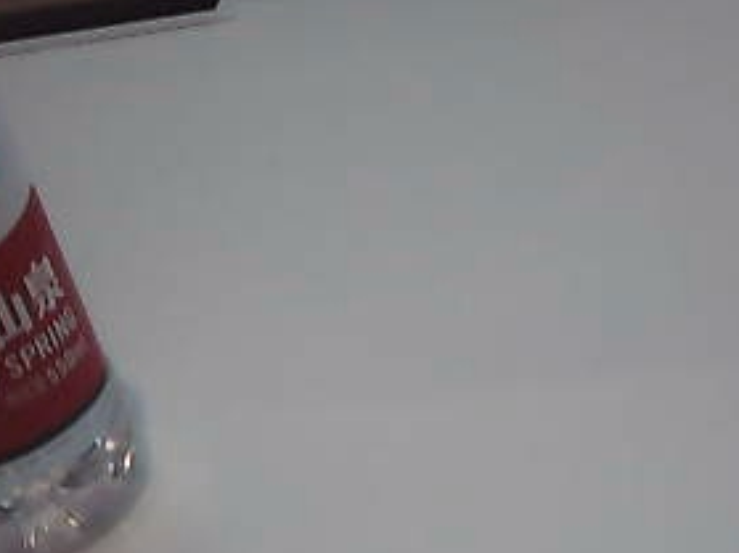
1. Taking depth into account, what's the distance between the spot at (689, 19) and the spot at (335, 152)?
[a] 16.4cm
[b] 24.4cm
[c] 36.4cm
a
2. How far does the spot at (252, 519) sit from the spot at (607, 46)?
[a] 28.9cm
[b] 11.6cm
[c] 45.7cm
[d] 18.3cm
a
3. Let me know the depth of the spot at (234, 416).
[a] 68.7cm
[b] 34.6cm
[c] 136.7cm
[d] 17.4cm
b
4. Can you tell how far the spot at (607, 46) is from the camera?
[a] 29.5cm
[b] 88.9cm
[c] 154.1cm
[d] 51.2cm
d
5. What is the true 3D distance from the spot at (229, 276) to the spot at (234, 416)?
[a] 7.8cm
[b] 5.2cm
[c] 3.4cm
a
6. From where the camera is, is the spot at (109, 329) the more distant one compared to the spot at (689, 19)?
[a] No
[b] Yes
a
